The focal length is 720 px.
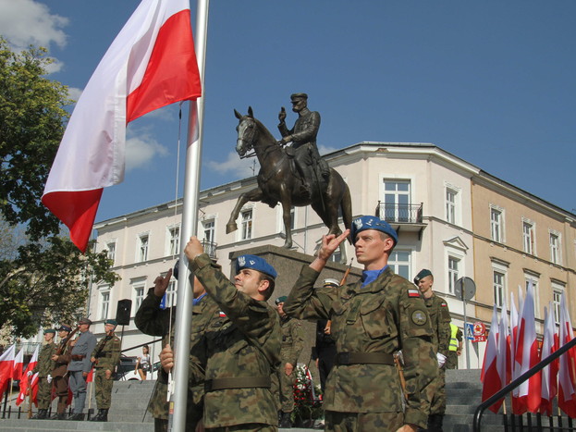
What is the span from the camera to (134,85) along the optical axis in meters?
5.10

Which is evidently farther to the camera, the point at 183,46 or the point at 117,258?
the point at 117,258

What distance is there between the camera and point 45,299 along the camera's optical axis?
29.8 metres

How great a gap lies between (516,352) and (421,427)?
4606mm

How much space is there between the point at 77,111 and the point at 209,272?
5.45 ft

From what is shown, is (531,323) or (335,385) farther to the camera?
(531,323)

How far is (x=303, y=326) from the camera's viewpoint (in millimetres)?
11574

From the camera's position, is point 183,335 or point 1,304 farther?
point 1,304

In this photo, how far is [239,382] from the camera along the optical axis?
4544mm

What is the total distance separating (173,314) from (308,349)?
233 inches

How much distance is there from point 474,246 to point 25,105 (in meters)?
25.2

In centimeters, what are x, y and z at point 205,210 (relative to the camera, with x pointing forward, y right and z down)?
(4766, -543, -37)

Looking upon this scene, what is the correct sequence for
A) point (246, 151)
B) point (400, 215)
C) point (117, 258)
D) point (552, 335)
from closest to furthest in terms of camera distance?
1. point (552, 335)
2. point (246, 151)
3. point (400, 215)
4. point (117, 258)

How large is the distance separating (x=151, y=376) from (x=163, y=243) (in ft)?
72.6

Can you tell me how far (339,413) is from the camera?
173 inches

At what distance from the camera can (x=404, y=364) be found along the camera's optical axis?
4.27 m

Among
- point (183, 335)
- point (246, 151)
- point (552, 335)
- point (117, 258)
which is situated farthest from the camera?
point (117, 258)

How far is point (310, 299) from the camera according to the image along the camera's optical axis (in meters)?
4.87

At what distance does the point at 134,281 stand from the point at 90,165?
4717 cm

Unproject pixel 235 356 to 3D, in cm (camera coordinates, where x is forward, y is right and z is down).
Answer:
(464, -34, 90)

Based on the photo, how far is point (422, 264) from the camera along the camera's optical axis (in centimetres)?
3709

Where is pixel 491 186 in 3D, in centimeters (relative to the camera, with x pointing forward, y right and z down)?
(4221, 1183, -172)

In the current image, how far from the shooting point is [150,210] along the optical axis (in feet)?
167
